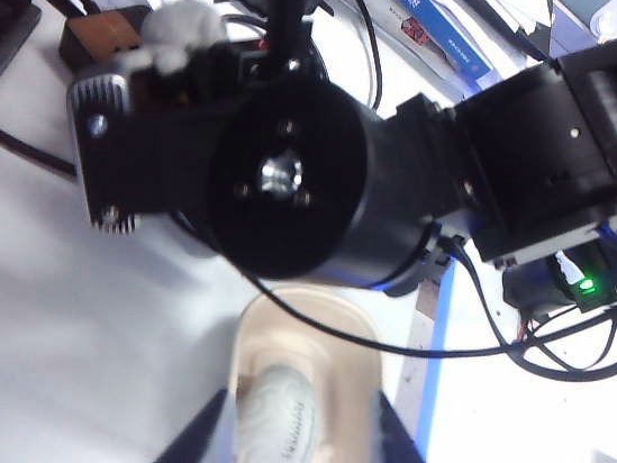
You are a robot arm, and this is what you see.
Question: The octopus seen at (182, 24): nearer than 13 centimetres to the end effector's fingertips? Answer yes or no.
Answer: No.

